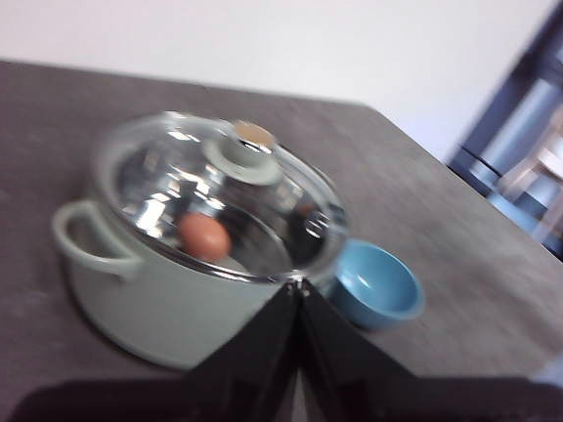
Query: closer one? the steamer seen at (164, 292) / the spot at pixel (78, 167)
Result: Of the steamer seen at (164, 292) and the spot at pixel (78, 167), the one in front from the camera's view is the steamer seen at (164, 292).
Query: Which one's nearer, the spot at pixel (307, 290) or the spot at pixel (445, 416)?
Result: Between the spot at pixel (307, 290) and the spot at pixel (445, 416), the one that comes first in depth is the spot at pixel (445, 416).
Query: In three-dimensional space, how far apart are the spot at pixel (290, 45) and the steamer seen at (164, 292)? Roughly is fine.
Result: Measured point to point, the spot at pixel (290, 45) and the steamer seen at (164, 292) are 815 millimetres apart.
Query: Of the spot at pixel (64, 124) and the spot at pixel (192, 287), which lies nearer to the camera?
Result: Comparing the spot at pixel (64, 124) and the spot at pixel (192, 287), the smaller distance from the camera belongs to the spot at pixel (192, 287).
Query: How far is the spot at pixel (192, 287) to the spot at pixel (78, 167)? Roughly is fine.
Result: The segment joining the spot at pixel (192, 287) and the spot at pixel (78, 167) has a length of 330 millimetres.
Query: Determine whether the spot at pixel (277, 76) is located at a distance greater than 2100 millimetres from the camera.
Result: no
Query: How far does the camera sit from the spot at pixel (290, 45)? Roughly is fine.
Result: The spot at pixel (290, 45) sits 1008 millimetres from the camera.
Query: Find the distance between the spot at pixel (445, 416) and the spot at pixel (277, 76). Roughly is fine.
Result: In the real scene, the spot at pixel (445, 416) and the spot at pixel (277, 76) are separated by 1060 millimetres, point to point.
